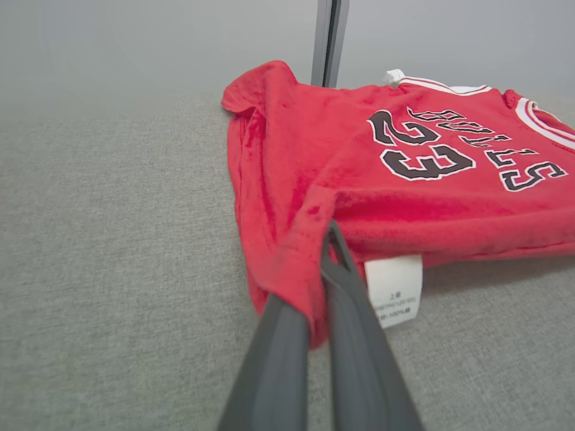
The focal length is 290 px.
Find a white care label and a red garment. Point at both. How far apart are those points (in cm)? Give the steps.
White care label: pixel (393, 274), depth ≈ 12.3 cm
Red garment: pixel (452, 177), depth ≈ 23.3 cm
Difference in the image plane ≈ 8.9 cm
Depth difference = 23.3 - 12.3 = 11.0 cm
Total distance = sqrt(difference in the image plane^2 + depth difference^2) = sqrt(8.9^2 + 11.0^2) = 14.1 cm
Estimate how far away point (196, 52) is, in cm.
56.6
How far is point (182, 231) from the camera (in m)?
0.171
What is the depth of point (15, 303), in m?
0.130
